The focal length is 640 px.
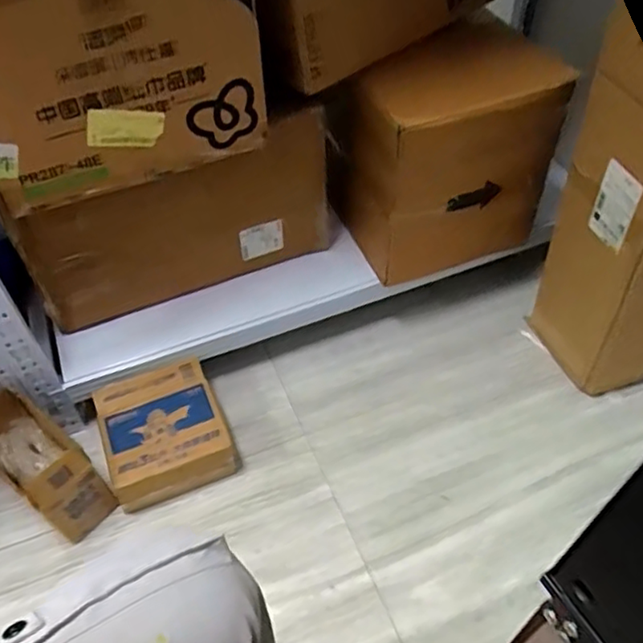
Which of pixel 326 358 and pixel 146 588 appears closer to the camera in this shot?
pixel 146 588

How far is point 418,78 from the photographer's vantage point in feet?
3.156

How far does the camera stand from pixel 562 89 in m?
0.996

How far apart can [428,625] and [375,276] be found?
1.974ft

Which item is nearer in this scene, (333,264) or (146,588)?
(146,588)

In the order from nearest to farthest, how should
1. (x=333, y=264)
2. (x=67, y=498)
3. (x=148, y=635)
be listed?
(x=148, y=635) → (x=67, y=498) → (x=333, y=264)

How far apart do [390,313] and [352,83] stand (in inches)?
20.55

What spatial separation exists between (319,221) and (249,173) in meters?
0.220

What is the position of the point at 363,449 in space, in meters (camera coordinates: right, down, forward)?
(0.076, 0.234, 1.158)

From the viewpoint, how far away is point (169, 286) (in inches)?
46.64

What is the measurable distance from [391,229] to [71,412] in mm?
663

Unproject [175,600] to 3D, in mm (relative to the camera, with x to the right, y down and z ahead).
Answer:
(-101, 192, 436)

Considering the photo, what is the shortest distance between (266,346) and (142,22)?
0.657 meters

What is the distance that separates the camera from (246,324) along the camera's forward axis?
1.182 metres

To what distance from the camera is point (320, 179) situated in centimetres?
114.9

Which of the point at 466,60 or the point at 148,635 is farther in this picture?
the point at 466,60

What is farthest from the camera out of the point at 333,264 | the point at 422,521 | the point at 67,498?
the point at 333,264

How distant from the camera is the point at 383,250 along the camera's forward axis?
1152 mm

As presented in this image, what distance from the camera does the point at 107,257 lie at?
106.4 centimetres

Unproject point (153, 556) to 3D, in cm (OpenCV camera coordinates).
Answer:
(-12.2, 17.1, 46.0)

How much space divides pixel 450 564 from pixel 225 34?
84.3cm

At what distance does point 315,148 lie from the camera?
1077 mm

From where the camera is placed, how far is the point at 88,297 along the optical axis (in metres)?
1.126
